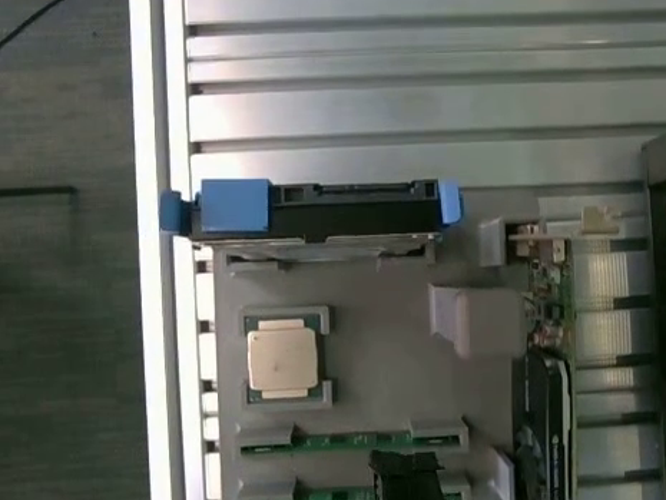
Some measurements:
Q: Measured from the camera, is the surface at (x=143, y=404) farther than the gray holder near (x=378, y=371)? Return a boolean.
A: True
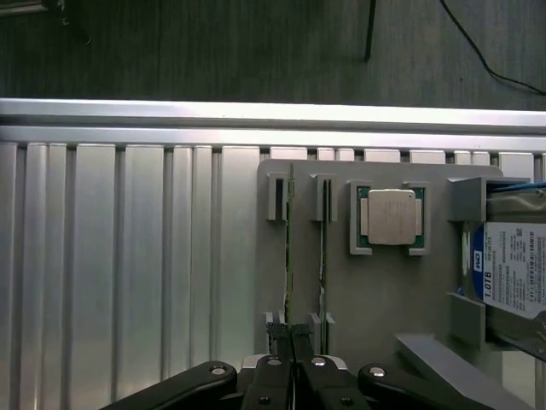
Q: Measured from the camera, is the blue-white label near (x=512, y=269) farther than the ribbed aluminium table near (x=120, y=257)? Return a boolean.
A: False
